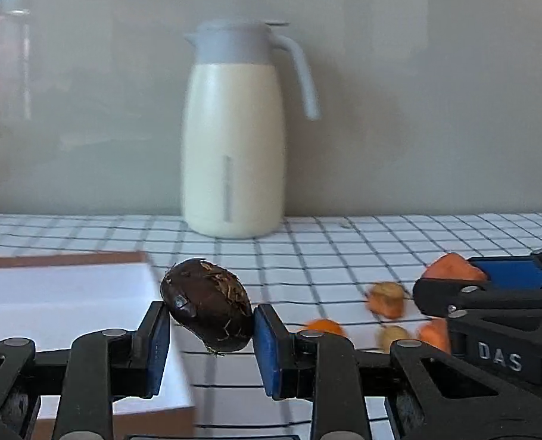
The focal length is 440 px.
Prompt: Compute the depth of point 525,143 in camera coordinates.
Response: 70.4 cm

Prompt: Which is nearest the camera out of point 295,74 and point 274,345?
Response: point 274,345

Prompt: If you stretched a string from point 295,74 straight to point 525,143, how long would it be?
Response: 44.2 cm

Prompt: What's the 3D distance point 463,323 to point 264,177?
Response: 42.8 cm

